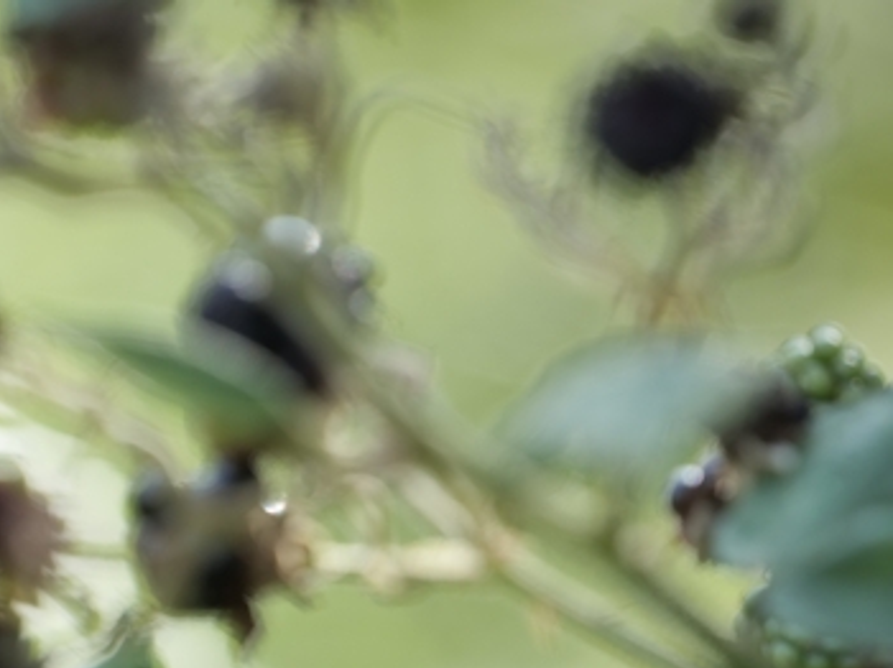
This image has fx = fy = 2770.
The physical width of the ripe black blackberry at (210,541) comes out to 15 mm.
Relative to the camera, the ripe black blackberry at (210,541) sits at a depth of 298 mm.
